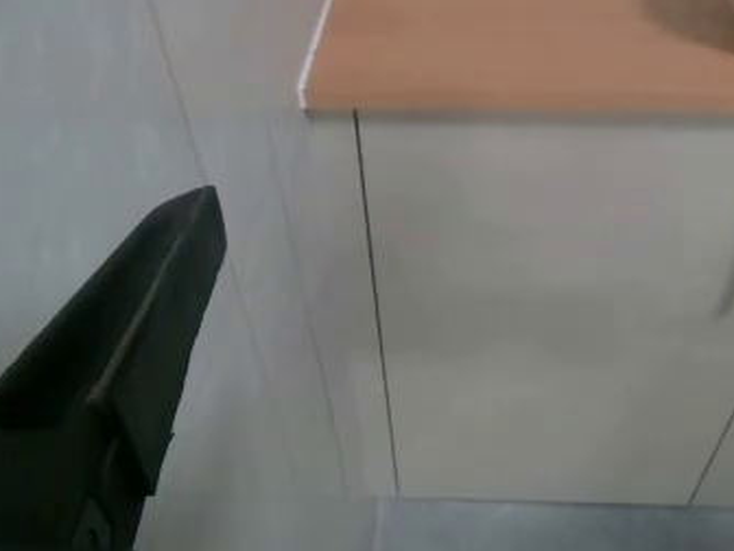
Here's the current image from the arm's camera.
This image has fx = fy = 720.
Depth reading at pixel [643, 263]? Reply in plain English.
The distance between the lens and pixel [643, 263] is 58.8 cm.
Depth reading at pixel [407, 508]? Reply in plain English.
The distance between the lens and pixel [407, 508] is 104.4 cm.
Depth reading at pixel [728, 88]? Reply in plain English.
The distance between the lens and pixel [728, 88] is 46.3 cm.
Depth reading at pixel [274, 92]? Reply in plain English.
The distance between the lens and pixel [274, 92] is 43.6 cm.
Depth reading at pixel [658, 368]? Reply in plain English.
The distance between the lens and pixel [658, 368] is 69.3 cm.
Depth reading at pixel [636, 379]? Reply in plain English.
The distance between the lens and pixel [636, 379] is 71.2 cm.
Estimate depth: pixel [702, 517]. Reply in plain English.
From where the picture was taken, pixel [702, 517] is about 99.5 cm away.
